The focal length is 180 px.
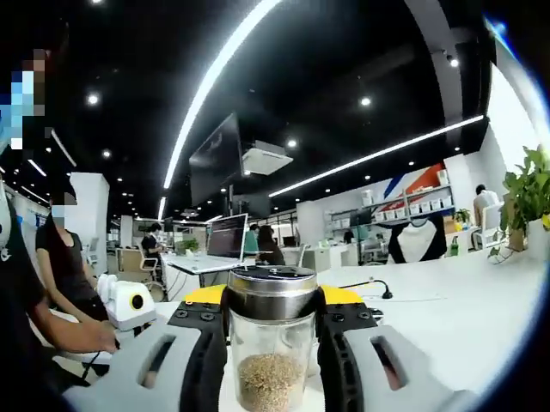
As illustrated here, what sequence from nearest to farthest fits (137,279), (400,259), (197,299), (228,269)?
(197,299) → (228,269) → (400,259) → (137,279)

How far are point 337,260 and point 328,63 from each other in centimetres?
337.8

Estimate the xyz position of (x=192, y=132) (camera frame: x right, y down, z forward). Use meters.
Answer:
(-1.523, -1.393, 3.004)

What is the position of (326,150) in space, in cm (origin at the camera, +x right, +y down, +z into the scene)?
(121.5, -125.7, 386.2)

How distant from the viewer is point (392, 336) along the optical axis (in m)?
0.044

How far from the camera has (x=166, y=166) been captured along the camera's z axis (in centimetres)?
379.6

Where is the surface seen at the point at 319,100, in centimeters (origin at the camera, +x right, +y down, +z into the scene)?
(72.5, -166.3, 245.9)

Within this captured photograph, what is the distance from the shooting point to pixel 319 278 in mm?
901

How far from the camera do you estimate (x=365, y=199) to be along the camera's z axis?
4794 millimetres

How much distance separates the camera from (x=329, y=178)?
5.224 metres

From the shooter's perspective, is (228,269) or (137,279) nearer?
(228,269)

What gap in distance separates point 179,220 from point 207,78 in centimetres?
600.7

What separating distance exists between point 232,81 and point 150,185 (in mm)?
4254

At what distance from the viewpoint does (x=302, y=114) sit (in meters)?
2.786

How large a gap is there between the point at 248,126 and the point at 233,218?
2.615 m

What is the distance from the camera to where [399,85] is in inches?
70.54

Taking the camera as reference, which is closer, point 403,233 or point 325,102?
point 403,233

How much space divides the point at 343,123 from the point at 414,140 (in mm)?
1530

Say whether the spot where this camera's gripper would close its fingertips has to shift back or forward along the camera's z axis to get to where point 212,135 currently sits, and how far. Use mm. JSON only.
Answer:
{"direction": "forward", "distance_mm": 793}

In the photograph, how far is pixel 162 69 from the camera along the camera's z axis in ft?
4.977

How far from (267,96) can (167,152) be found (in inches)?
95.85

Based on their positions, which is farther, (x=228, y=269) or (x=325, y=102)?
(x=325, y=102)

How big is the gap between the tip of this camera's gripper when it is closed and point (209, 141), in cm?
99.7

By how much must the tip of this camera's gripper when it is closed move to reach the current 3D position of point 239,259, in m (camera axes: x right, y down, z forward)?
(-0.165, 0.187, 0.658)

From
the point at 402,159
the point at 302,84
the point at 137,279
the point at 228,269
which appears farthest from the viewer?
the point at 402,159

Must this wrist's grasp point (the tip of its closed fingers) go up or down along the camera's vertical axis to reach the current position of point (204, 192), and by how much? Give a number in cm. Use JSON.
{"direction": "up", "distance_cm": 13.2}

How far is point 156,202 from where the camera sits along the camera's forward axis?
223.70 inches
